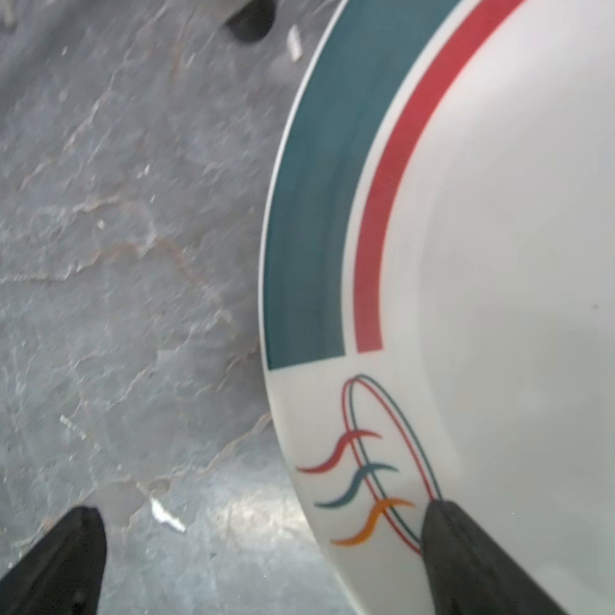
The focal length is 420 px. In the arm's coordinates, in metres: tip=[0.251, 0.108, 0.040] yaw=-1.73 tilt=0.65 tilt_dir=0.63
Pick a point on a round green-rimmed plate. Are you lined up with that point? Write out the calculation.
Round green-rimmed plate: pixel (571, 277)
Going straight down, the gripper lands at: (311, 464)
Error right in the image ≈ 0.062 m
Error up in the image ≈ 0.051 m
Image right, in the arm's axes = (cos(yaw), sin(yaw)) = (cos(-1.73), sin(-1.73)) = (-0.159, -0.987)
Image up, in the arm's axes = (-sin(yaw), cos(yaw)) = (0.987, -0.159)
Move = error right * image right + error up * image up = 0.062 * (-0.159, -0.987) + 0.051 * (0.987, -0.159) = (0.040, -0.069) m
Goal = tip + move = (0.251, 0.108) + (0.040, -0.069) = (0.291, 0.039) m
Length of the move = sqrt(0.040^2 + (-0.069)^2) = 0.080 m
Lined up (within 0.02 m)? 0.080 >= 0.02, so no
